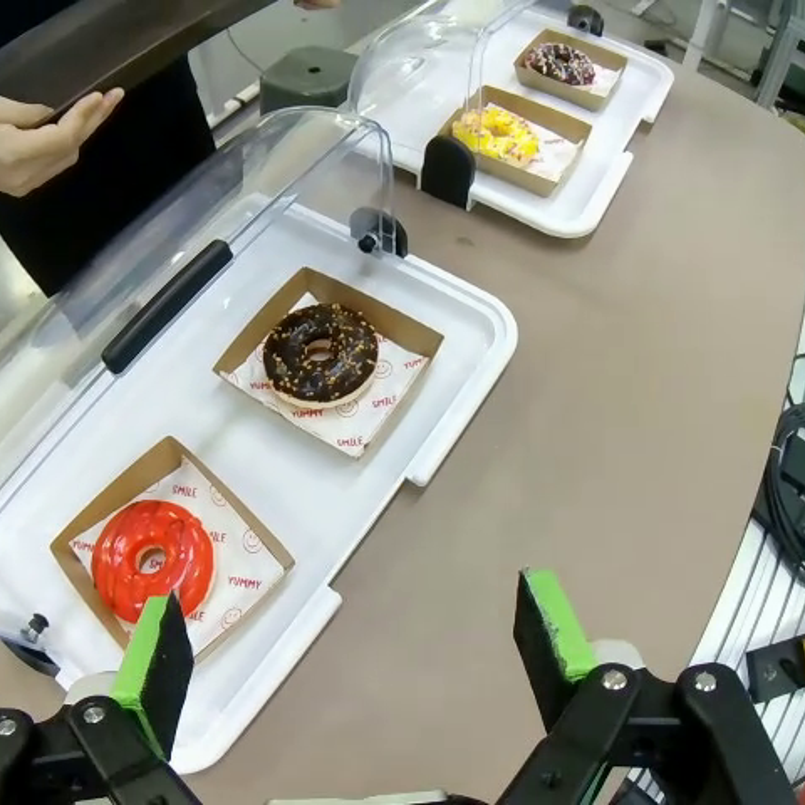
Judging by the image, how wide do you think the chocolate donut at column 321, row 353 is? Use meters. Just about 0.091 m.
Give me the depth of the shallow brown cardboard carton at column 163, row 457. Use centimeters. Close to 45.6 cm.
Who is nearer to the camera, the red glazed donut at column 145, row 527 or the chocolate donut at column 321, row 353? The red glazed donut is closest.
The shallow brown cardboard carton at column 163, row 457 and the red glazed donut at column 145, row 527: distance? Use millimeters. They're about 61 mm apart.
